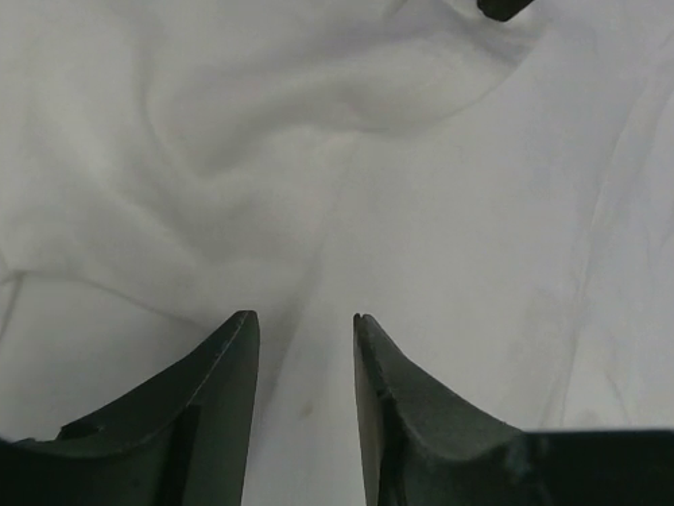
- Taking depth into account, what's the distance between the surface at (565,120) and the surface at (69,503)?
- Around 23.1 cm.
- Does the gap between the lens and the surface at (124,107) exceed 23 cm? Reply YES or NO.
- NO.
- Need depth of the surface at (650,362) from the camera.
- Around 25.6 cm.
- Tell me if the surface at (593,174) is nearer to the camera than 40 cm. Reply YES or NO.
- YES.
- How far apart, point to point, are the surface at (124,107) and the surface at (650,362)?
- Around 25.8 cm.
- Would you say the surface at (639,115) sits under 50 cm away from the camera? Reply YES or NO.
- YES.
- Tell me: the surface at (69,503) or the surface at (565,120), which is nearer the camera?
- The surface at (69,503).
